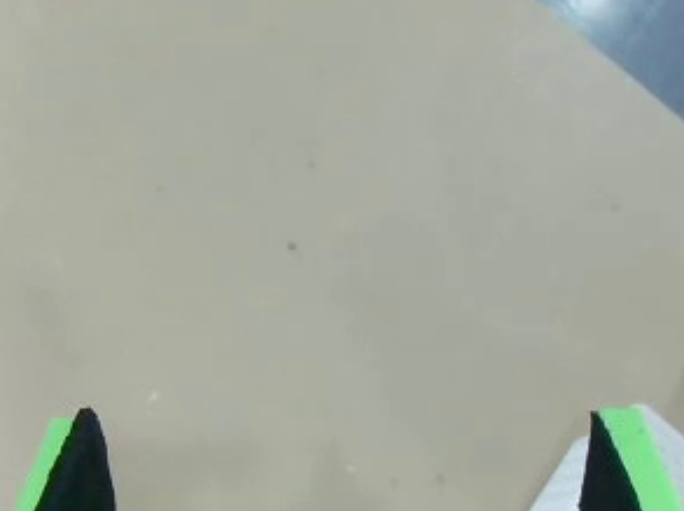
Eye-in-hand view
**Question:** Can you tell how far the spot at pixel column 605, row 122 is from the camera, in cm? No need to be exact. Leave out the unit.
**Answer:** 55

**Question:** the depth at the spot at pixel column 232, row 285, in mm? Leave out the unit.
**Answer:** 462

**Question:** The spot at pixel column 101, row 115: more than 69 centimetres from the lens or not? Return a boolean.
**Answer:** False

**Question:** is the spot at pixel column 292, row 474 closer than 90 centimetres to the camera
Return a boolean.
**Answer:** True

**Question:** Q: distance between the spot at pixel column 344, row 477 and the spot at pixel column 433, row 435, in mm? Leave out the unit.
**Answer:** 55

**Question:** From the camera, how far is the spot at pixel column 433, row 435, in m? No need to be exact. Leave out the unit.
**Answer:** 0.46

